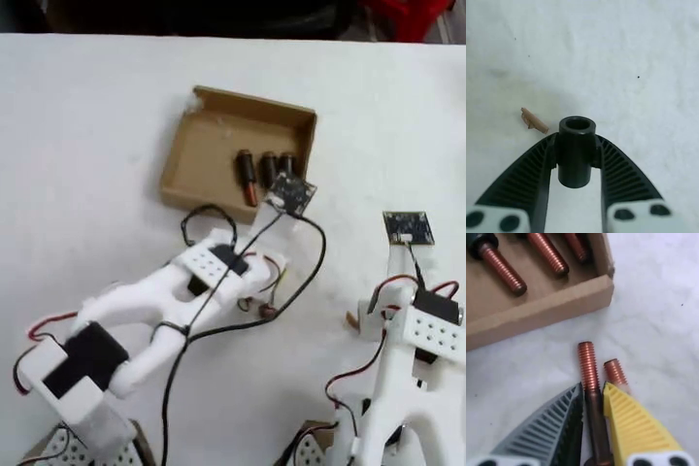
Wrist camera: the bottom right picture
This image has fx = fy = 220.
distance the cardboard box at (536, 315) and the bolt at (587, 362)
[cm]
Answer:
roughly 4.1 centimeters
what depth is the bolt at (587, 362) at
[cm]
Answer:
roughly 12.6 centimeters
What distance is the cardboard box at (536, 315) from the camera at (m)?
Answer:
roughly 0.101 meters
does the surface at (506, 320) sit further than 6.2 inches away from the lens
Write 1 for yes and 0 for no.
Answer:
0
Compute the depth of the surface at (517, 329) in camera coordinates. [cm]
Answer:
roughly 11.6 centimeters
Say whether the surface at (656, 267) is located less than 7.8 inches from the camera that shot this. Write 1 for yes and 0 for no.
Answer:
1
